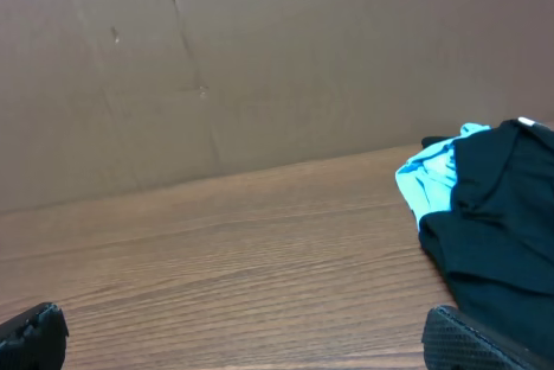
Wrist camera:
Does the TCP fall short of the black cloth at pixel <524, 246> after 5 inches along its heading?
Yes
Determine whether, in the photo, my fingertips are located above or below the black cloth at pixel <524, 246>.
Below
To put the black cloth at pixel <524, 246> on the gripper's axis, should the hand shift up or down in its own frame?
Down
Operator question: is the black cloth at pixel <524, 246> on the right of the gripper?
Yes
